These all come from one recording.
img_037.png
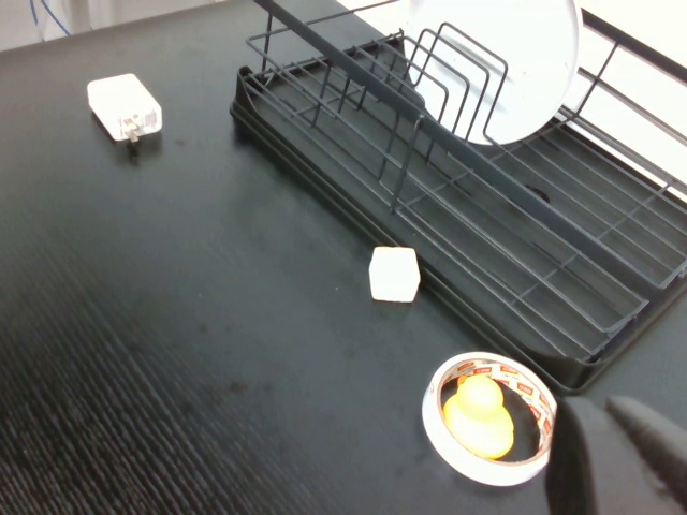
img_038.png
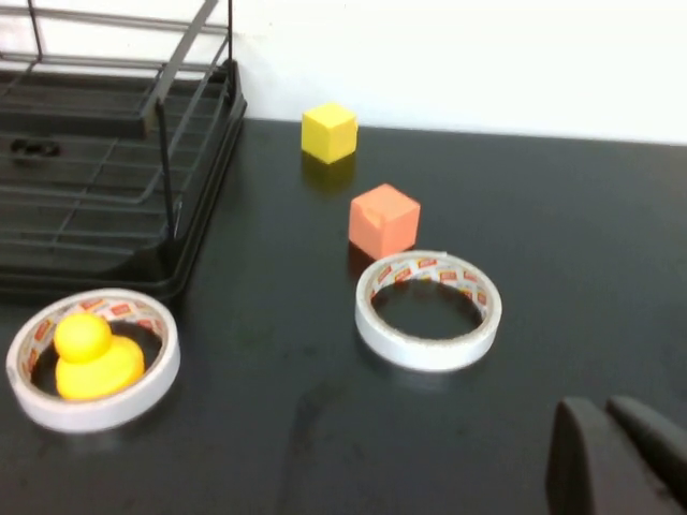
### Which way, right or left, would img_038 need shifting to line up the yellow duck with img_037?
right

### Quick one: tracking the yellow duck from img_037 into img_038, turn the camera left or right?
left

